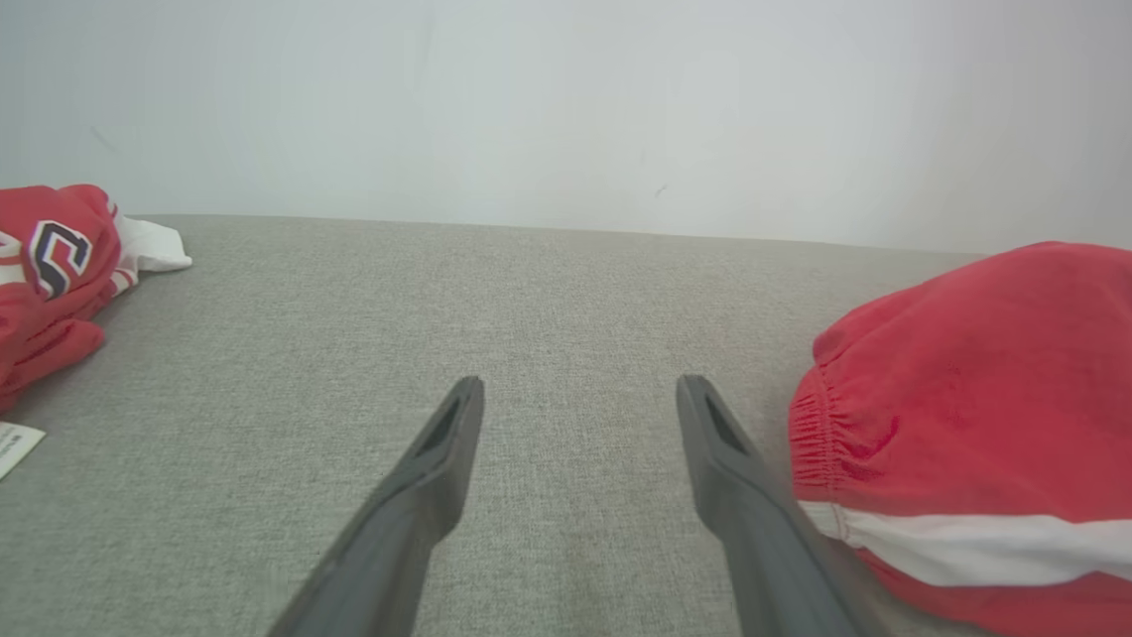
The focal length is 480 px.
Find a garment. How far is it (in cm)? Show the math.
Position in the image: (998, 409)
Edges: (998, 255), (998, 632)
Size in the image = 632 - 255 = 377 px
True size ≈ 13.7 cm
Distance from the camera = focal length * true size / size in the image = 480 * 13.7 / 377 = 17.4 cm
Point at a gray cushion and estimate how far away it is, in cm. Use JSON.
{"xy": [130, 558], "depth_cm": 14.9}
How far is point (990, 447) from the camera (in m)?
0.158
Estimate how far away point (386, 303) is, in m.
0.273
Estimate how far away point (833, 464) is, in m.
0.171
